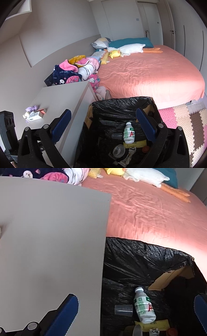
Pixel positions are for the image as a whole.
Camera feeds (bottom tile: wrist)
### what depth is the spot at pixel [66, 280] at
About 7.0 inches.

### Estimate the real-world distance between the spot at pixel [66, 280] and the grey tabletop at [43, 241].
3.0 inches

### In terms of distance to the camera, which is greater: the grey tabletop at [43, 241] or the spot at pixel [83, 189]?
The spot at pixel [83, 189] is more distant.

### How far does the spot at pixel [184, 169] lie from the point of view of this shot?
Depth: 122.6 inches.

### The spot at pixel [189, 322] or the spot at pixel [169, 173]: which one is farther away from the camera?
Probably the spot at pixel [169, 173].

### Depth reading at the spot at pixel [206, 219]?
Depth: 48.8 inches.

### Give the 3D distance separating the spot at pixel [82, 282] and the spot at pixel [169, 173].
Around 74.7 inches.

